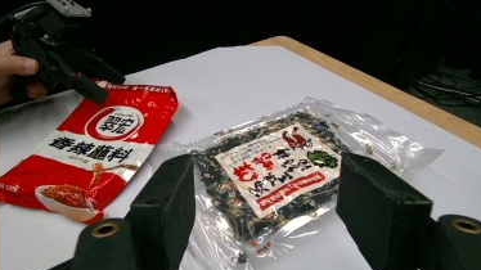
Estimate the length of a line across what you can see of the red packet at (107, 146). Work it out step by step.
Actual span ~ 21.3 cm
Edges: (33, 208), (173, 91)
Span in the image = sqrt((173 - 33)**2 + (208 - 91)**2) = 182 px
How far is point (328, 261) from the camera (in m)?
0.242
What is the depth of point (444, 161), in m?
0.325
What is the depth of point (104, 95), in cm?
37.9
